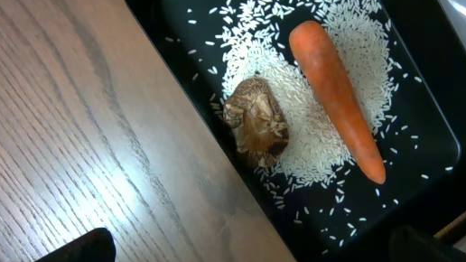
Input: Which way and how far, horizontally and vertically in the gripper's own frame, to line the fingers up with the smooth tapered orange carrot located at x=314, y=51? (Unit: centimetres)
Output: right 4.4 centimetres and up 3.6 centimetres
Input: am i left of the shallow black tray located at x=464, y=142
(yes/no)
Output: yes
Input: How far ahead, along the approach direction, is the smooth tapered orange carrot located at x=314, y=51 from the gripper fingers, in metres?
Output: 0.145 metres
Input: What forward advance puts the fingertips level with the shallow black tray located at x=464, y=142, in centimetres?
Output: 15.5 centimetres
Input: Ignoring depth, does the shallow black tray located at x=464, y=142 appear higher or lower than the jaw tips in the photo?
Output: higher
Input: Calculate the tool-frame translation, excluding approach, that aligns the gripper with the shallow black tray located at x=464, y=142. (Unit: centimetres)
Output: right 18.4 centimetres and down 4.2 centimetres
